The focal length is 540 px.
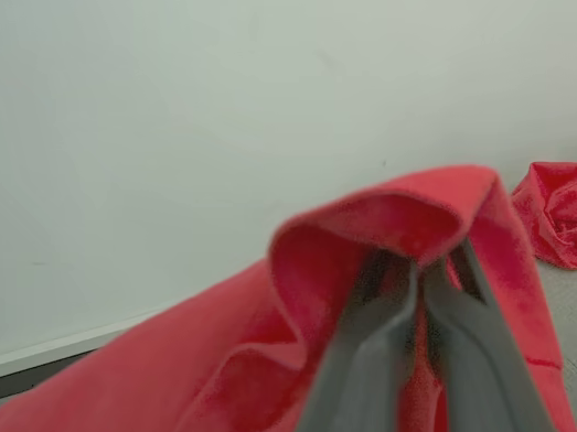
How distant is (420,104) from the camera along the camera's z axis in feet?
2.77

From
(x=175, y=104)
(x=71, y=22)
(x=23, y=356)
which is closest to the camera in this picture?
(x=71, y=22)

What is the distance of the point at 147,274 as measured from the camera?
79.5cm

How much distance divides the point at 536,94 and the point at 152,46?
2.331 ft

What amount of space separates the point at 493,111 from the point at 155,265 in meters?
0.62

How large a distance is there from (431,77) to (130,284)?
534 mm

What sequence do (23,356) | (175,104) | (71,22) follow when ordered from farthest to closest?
(23,356)
(175,104)
(71,22)

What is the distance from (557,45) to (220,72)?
64.1 cm

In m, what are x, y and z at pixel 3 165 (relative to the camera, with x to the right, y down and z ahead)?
(-0.295, -0.055, 0.634)

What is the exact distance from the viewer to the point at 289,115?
2.458 feet

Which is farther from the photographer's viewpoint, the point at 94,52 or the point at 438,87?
the point at 438,87

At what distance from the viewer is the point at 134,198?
2.368 ft

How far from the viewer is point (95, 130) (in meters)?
0.65

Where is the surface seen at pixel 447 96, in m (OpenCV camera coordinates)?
(0.263, -0.201, 0.861)

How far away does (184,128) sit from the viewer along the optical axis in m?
0.70

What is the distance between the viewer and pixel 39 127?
24.64 inches

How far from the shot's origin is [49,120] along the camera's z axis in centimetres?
62.7

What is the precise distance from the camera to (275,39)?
2.230 feet

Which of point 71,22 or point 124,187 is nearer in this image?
point 71,22

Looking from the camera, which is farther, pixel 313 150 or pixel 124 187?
pixel 313 150

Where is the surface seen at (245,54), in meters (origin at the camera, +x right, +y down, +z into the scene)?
(-0.052, -0.199, 0.674)

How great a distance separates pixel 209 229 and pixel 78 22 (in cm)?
32.0

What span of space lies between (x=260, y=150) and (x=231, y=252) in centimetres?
17.0
